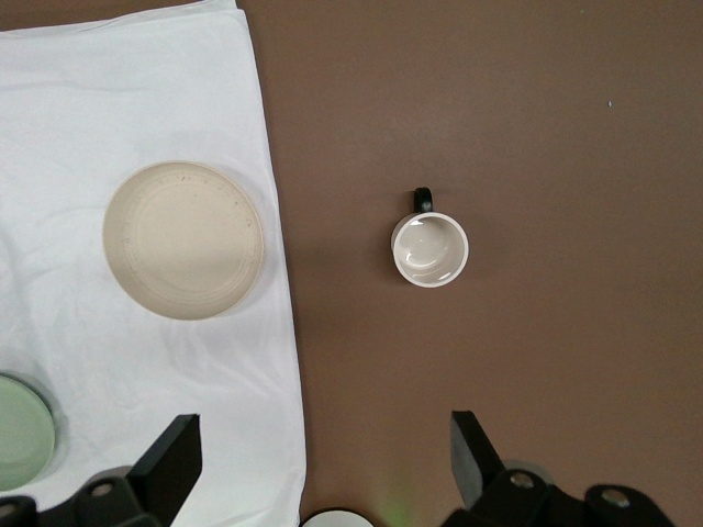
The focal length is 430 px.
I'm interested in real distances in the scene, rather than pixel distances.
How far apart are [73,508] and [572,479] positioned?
2.590 feet

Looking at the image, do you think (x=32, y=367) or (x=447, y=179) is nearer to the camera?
(x=447, y=179)

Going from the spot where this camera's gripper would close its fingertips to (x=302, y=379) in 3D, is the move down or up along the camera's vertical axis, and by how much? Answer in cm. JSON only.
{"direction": "down", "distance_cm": 11.8}

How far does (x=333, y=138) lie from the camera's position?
59.4cm

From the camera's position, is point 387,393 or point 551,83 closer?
point 551,83

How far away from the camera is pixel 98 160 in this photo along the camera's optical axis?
1.944 ft

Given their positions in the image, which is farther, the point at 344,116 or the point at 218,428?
the point at 218,428

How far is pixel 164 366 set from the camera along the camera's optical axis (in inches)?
25.58

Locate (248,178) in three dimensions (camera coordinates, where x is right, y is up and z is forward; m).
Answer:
(-0.148, 0.122, 0.597)

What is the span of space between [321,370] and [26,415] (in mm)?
467

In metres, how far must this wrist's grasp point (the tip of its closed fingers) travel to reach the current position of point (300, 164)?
0.486

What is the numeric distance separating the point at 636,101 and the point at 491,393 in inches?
18.52

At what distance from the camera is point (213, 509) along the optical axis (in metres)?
0.697

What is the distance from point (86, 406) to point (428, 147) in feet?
2.157

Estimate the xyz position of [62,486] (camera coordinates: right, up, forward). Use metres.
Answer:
(-0.477, -0.363, 0.689)

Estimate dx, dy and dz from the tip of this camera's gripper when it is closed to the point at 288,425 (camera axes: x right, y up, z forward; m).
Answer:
(-0.093, -0.193, 0.506)

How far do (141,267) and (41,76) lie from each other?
287mm

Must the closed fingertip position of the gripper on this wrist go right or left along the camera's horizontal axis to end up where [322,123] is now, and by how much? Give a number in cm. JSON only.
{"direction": "left", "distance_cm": 3.3}

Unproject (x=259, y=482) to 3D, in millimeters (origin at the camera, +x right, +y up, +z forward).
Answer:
(-154, -354, 688)

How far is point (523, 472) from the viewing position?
0.346ft

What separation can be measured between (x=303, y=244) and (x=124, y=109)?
0.307 meters

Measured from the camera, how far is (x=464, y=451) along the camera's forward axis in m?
0.130

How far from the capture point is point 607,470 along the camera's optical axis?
2.265 ft

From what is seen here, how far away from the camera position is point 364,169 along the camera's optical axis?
603mm

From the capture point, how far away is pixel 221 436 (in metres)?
0.672
